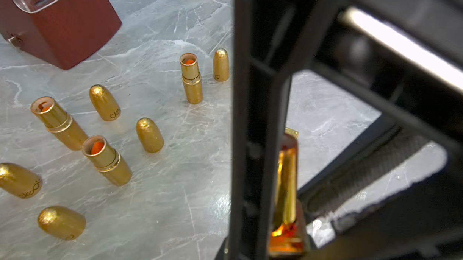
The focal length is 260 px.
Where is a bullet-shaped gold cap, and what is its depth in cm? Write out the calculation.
Position in the image: (61, 222)
Edges: (39, 214), (83, 230)
Span in the image = sqrt((83 - 39)^2 + (230 - 214)^2) = 47 px
True span: about 3.6 cm
Distance = focal length * true span / span in the image = 260 * 3.6 / 47 = 19.9 cm
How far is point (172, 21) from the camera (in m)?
0.357
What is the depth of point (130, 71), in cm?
30.2
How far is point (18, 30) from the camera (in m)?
0.273
